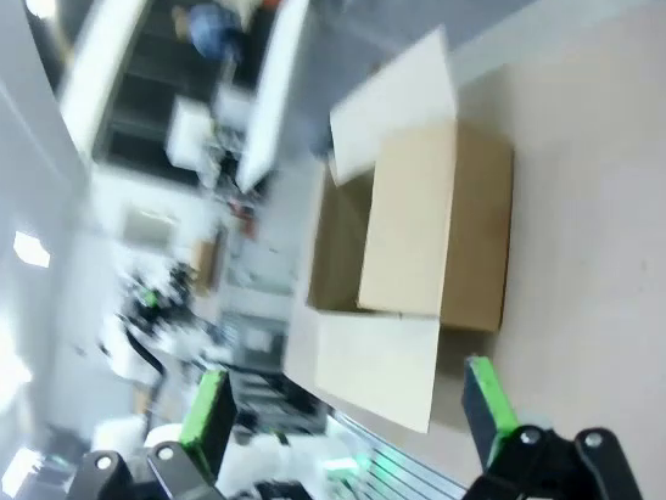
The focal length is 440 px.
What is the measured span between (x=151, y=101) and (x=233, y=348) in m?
4.253

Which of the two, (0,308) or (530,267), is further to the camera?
(0,308)

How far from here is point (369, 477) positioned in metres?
0.911

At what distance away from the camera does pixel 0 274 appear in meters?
2.879

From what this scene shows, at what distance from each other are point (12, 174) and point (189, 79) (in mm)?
3099

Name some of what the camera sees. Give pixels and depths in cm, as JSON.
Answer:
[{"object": "box", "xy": [437, 220], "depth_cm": 49.7}]

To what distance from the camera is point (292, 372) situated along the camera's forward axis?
3.652ft

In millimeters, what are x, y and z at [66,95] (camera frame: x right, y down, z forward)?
(-3256, -1889, 4468)

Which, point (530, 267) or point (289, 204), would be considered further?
point (289, 204)

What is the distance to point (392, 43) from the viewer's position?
2.797 m

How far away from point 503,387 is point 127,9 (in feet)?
19.650

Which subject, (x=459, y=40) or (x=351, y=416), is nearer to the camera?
(x=351, y=416)

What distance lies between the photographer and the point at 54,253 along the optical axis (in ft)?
14.333

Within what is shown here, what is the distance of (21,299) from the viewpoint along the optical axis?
343.1 centimetres

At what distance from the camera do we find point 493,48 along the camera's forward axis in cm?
183.9

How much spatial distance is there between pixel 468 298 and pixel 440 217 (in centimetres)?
10.0

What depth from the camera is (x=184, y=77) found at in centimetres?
532.9

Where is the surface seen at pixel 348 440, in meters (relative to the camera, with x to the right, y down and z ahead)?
(0.038, 0.457, 0.988)
